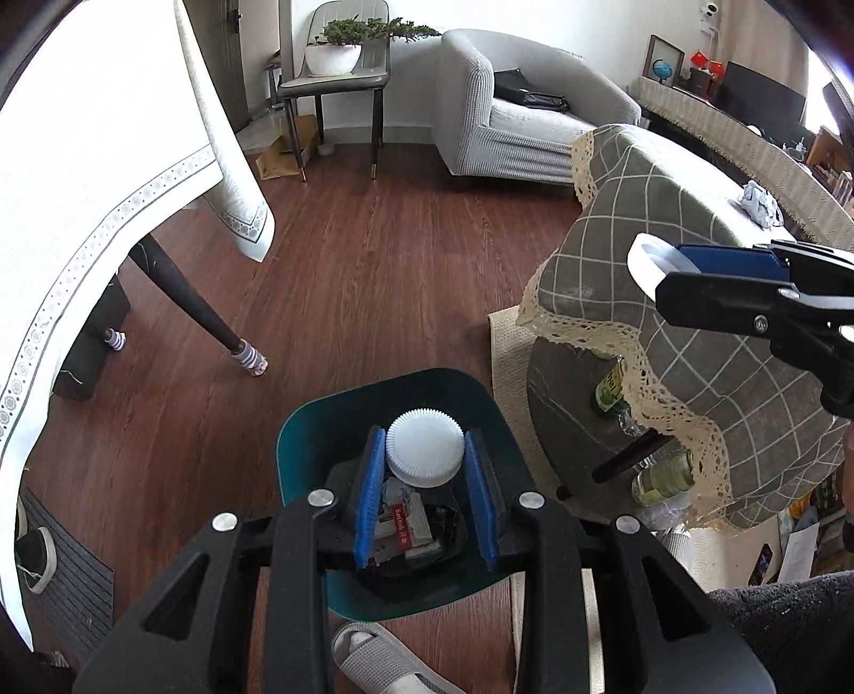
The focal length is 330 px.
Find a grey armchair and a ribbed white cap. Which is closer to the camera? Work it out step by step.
Grey armchair: at (513, 134), depth ≈ 86.4 cm
Ribbed white cap: at (426, 447), depth ≈ 11.9 cm
Depths: 11.9 < 86.4
Closer: ribbed white cap
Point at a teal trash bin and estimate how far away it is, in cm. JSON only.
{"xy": [321, 427], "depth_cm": 34.4}
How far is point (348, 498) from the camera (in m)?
0.08
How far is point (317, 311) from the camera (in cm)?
75.1
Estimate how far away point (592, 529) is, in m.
0.07
